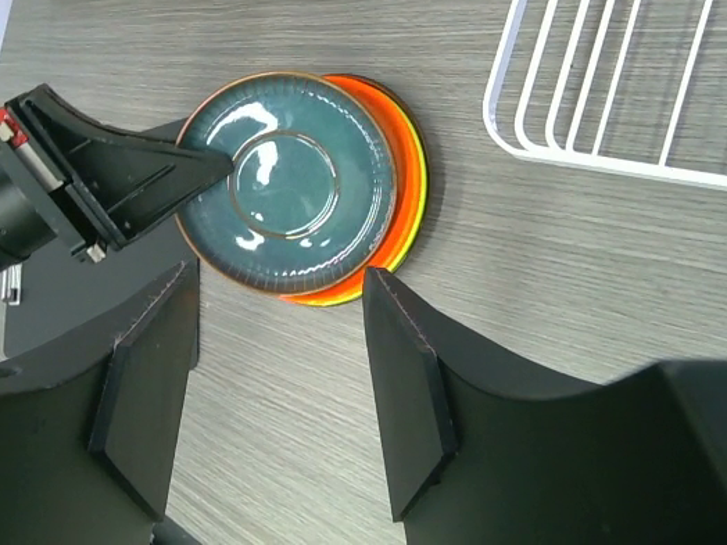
The dark teal plate at (303, 211) is roughly 4.3 inches across.
The 3D distance between the dish rack at (608, 76) and the dark teal plate at (303, 211) comes to 7.2 inches.
From the viewpoint of this photo, the bright orange round glossy plate at (411, 160) is 12.8 inches away.
